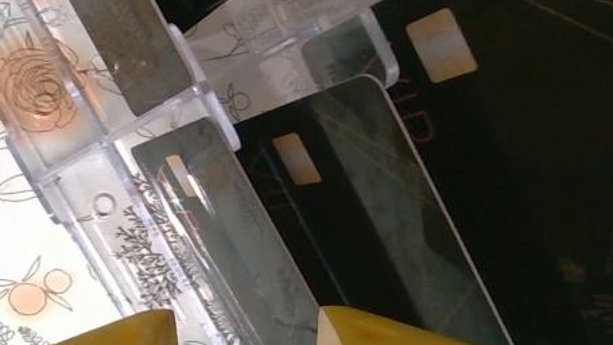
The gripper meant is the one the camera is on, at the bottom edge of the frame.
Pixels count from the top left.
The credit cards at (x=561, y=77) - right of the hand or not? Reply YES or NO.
YES
